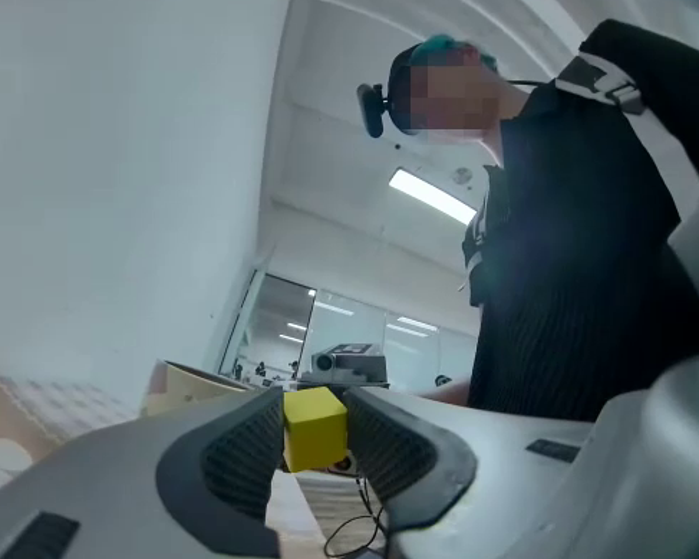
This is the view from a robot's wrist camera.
what is distance of the spot at x=221, y=240 to the camera
In m, please.
=> 1.30
If I'm looking through this camera, how far away is the spot at x=312, y=329? In m, please.
=> 3.02
I need the actual distance from the spot at x=221, y=240 to the spot at x=167, y=418, not the on-screen one. In m, please.
=> 1.51
At what distance from the camera does the spot at x=201, y=145 appear? In m, please.
=> 0.64
